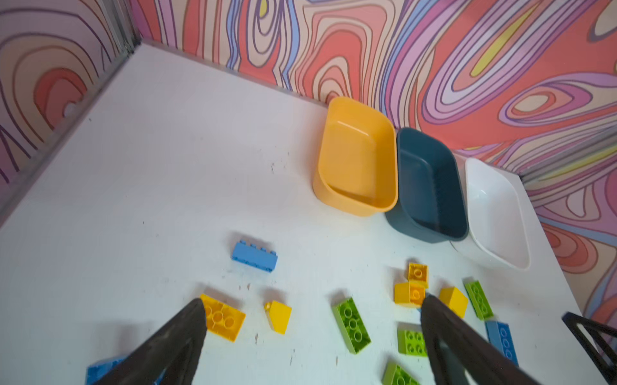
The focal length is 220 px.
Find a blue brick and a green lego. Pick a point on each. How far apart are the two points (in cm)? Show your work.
Blue brick: pixel (255, 257), depth: about 31.2 cm
Green lego: pixel (412, 346), depth: about 34.1 cm
Gap across the image: about 27.8 cm
Depth gap = 34.1 - 31.2 = 2.9 cm
Straight-line distance = sqrt(gap across the image^2 + depth gap^2) = sqrt(27.8^2 + 2.9^2) = 28.0 cm
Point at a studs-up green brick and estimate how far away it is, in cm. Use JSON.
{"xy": [350, 322], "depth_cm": 33.6}
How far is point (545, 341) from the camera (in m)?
0.457
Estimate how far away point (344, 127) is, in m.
0.529
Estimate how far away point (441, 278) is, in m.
0.439
